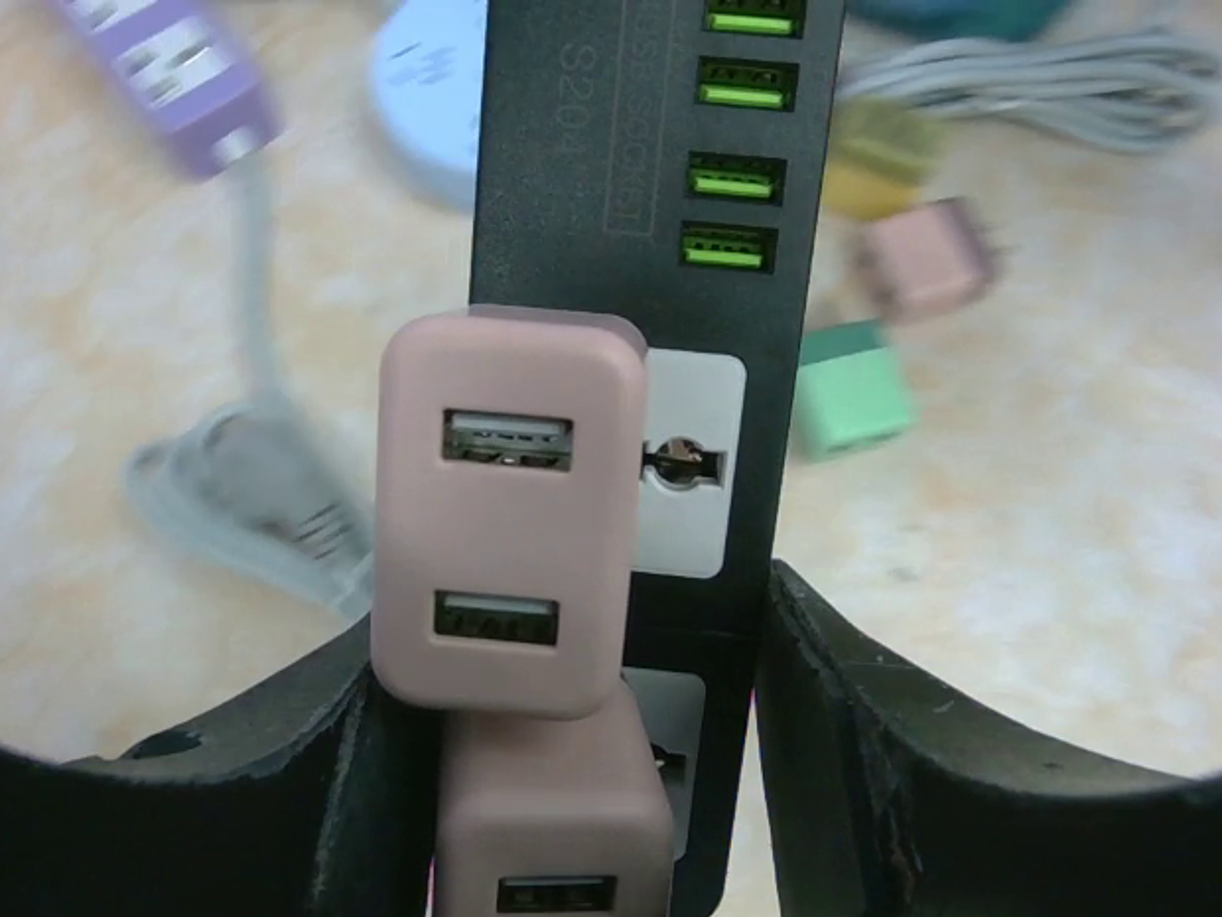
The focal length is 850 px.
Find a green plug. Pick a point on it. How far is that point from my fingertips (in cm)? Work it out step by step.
Where the fingertips would meet: pixel (605, 584), depth ≈ 14.9 cm
Green plug: pixel (854, 409), depth ≈ 31.8 cm
Forward = object depth − fingertip depth = 31.8 − 14.9 = 16.9 cm
Right of the fingertips ≈ 9.3 cm
Down from the fingertips ≈ -4.3 cm
Straight-line distance = √(forward² + right² + down²) = √(16.9² + 9.3² + (-4.3)²) = 19.8 cm
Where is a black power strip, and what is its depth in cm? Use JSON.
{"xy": [657, 99], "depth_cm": 11.4}
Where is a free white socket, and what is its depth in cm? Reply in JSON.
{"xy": [698, 383], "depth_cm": 12.1}
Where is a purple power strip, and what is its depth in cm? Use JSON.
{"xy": [176, 60], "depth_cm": 35.0}
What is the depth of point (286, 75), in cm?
38.7
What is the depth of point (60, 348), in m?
0.340
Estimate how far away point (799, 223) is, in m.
0.118
